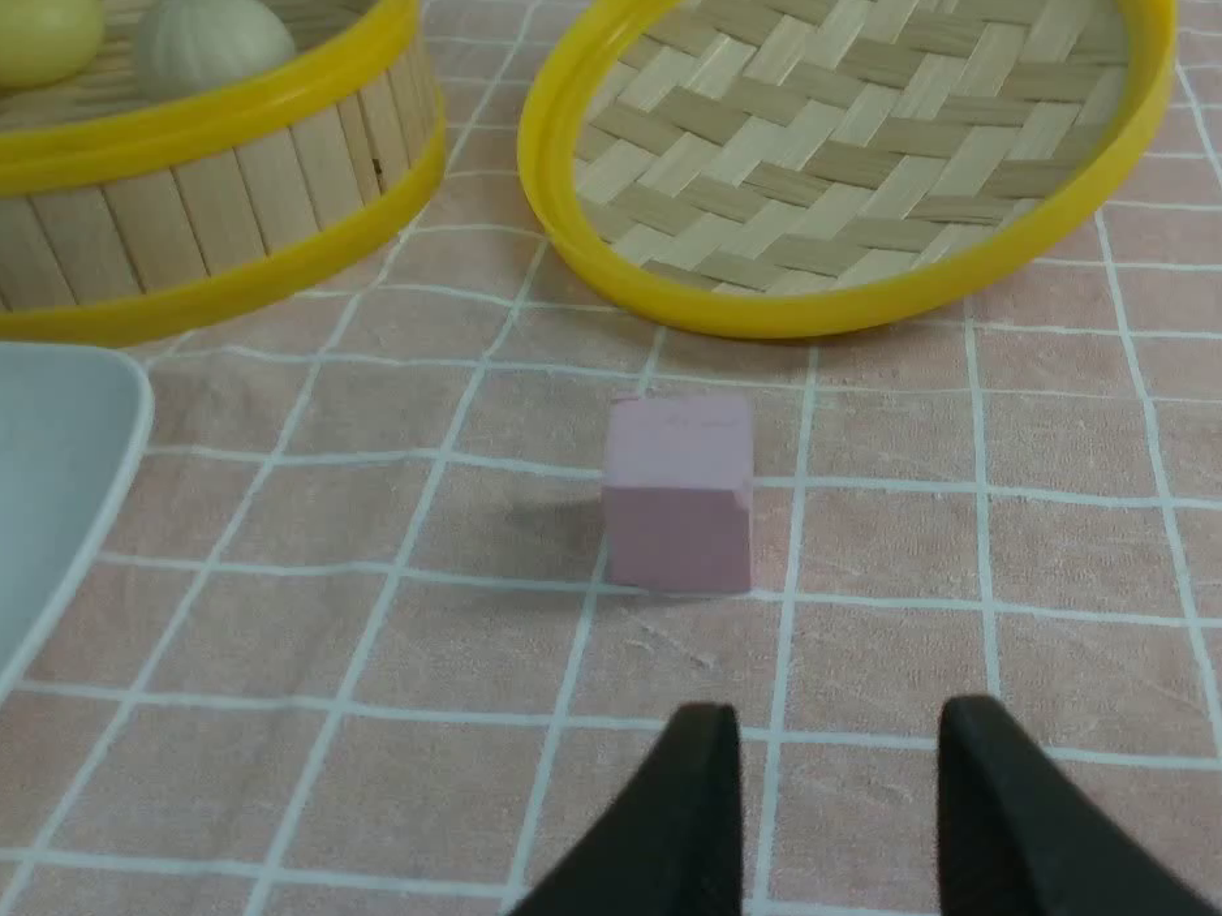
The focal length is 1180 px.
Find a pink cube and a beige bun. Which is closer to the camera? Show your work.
Pink cube: pixel (679, 490), depth ≈ 26.2 cm
Beige bun: pixel (213, 41), depth ≈ 37.5 cm
Depths: 26.2 < 37.5
Closer: pink cube
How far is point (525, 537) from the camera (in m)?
0.298
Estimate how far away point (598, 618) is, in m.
0.279
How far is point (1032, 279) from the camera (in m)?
0.386
